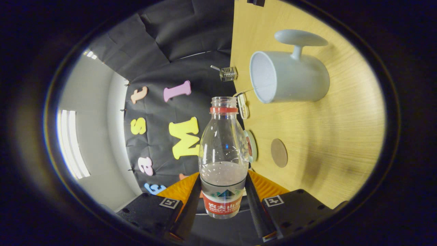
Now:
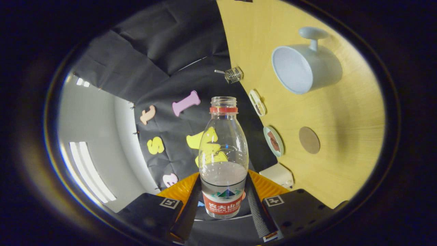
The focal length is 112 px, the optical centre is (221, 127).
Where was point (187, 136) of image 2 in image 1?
[170, 123]
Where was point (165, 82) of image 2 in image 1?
[164, 67]
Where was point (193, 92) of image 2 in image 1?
[187, 82]
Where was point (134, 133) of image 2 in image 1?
[121, 110]
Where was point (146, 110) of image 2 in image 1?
[138, 90]
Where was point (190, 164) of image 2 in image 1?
[166, 151]
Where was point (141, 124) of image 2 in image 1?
[130, 103]
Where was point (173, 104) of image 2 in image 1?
[165, 89]
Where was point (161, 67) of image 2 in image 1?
[164, 52]
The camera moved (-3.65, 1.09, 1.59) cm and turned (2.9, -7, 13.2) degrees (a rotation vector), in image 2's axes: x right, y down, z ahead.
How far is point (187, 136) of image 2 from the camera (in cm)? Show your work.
Match in image 1: (170, 123)
Lens distortion: small
With the camera's turn undone = (170, 123) rotated by (-2.9, 7, -13.2) degrees = (187, 138)
Parallax in y = 138 - 136 = 2 px, too small to triangulate
Estimated depth ~ 94.6 cm
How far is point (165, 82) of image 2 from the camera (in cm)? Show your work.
Match in image 1: (164, 67)
Lens distortion: too large to triangulate
Estimated depth ~ 105.0 cm
